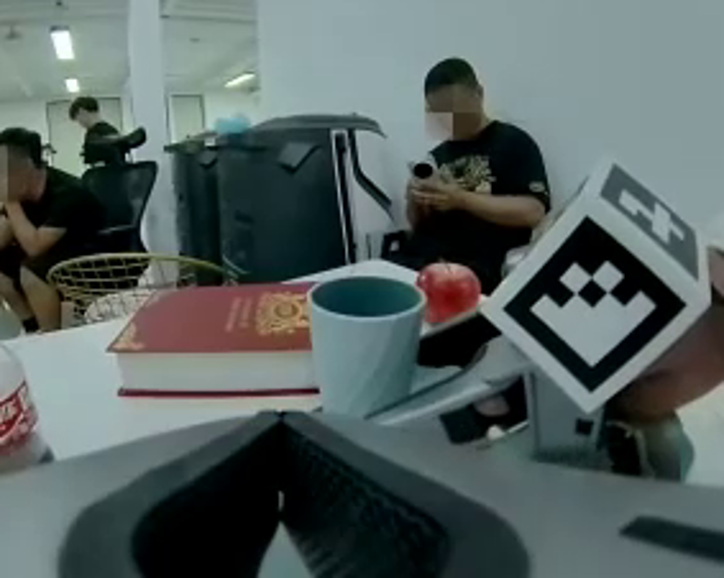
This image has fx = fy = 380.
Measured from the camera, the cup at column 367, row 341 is 24.0 cm away.
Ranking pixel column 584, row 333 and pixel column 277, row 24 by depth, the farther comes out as pixel column 277, row 24.
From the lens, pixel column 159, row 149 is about 235.8 cm away.
